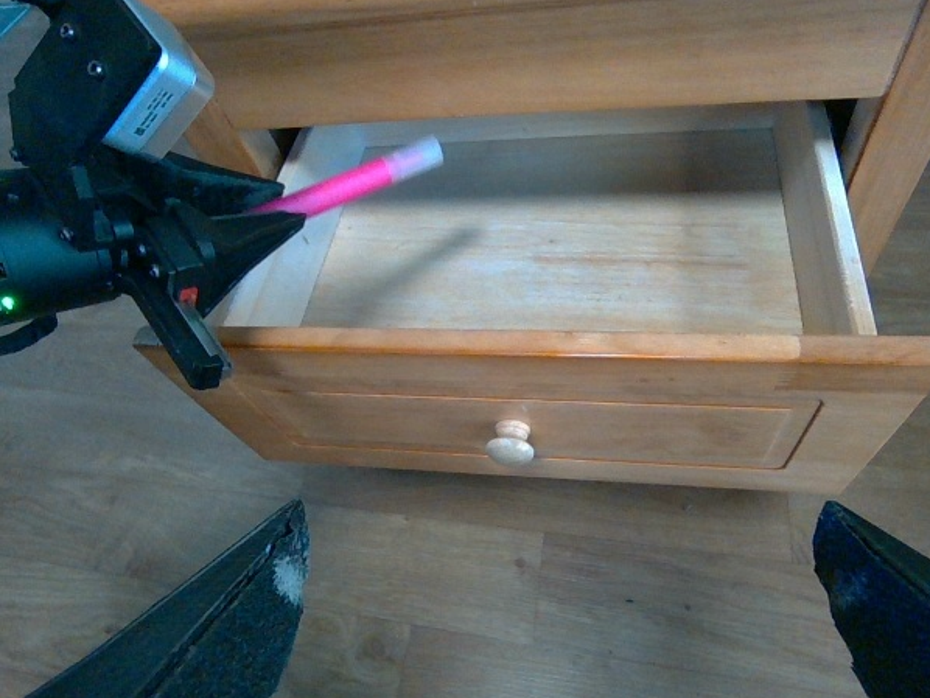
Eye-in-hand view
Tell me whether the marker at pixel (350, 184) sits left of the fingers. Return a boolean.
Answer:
true
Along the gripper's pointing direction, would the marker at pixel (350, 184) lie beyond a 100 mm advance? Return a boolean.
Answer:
true
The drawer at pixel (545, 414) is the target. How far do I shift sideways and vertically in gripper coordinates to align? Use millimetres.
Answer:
right 14 mm, down 101 mm
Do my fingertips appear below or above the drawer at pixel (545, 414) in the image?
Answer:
below
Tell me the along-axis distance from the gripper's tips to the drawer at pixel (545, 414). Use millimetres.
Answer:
~183 mm
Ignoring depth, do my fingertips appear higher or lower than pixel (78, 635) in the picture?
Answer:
higher
